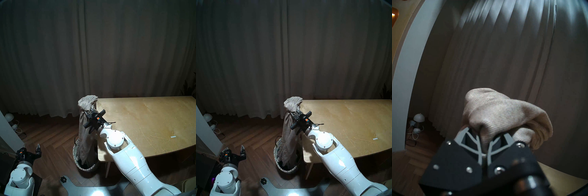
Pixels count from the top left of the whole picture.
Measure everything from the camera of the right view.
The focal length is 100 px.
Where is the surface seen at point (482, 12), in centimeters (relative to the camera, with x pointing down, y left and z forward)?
(-147.9, 11.2, 145.3)

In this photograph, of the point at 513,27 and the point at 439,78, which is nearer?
the point at 513,27

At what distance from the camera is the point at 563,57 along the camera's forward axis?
838 millimetres

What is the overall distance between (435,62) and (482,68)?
1.183m

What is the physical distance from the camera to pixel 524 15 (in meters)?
1.068

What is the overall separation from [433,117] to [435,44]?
1467 mm

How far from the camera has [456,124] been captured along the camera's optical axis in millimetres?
1403

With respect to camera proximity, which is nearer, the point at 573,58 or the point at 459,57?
the point at 573,58

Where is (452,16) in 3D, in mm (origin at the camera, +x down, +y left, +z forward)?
(-1753, 792, 1760)

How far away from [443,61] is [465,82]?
3.061ft

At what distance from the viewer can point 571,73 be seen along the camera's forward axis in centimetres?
79.5

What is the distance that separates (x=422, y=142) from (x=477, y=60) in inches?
56.33

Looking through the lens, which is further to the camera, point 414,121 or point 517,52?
point 414,121

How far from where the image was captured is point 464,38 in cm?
163.7

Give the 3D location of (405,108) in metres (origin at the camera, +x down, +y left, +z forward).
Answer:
(0.116, 0.881, 0.866)

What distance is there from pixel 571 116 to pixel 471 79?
48.97 inches

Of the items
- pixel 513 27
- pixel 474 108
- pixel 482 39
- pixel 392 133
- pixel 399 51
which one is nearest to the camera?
pixel 474 108

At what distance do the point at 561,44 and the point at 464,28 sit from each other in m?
1.706

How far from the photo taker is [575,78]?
30.43 inches

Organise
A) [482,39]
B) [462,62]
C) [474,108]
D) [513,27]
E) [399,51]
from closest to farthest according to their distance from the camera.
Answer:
[474,108] → [399,51] → [513,27] → [482,39] → [462,62]

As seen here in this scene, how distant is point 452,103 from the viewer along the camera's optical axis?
1.526 metres

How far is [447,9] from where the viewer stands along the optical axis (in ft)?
5.277

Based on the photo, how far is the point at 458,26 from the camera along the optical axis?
6.095 ft
